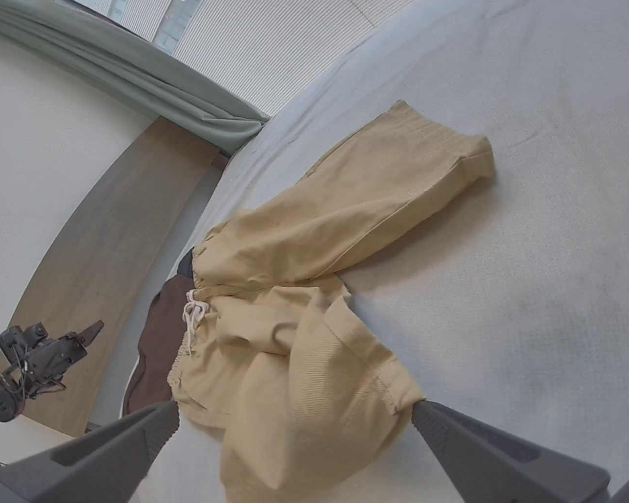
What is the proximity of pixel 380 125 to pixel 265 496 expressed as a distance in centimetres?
39.8

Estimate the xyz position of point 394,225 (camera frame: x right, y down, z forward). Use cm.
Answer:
(5.5, -1.8, 17.2)

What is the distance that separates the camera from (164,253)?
3.158 feet

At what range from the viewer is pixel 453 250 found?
0.159 meters

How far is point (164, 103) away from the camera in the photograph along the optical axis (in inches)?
40.10

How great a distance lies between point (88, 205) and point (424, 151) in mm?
1160

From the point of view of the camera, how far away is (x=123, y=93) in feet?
3.076

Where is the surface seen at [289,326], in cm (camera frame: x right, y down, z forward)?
(-2.0, 5.9, 19.3)

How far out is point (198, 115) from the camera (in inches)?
42.39

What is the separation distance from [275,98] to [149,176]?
70.8cm

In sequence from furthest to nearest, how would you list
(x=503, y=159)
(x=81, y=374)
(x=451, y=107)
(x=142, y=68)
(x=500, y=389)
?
(x=142, y=68)
(x=81, y=374)
(x=451, y=107)
(x=503, y=159)
(x=500, y=389)

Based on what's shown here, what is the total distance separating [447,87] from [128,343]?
43.11 inches

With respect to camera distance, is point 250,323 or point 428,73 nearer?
point 250,323

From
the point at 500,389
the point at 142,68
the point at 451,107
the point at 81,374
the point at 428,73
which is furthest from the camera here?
the point at 142,68

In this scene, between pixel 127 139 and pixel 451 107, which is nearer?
pixel 451 107

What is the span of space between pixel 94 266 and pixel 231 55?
108.0 centimetres

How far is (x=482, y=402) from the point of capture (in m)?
0.101

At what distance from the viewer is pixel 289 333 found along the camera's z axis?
187 millimetres

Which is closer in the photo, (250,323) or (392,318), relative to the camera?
(392,318)

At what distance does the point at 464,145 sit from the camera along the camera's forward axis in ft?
0.549

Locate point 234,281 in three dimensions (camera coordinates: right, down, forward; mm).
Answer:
(-105, 39, 318)

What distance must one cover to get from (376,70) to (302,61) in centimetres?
74.0

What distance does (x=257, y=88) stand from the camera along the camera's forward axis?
1106 millimetres
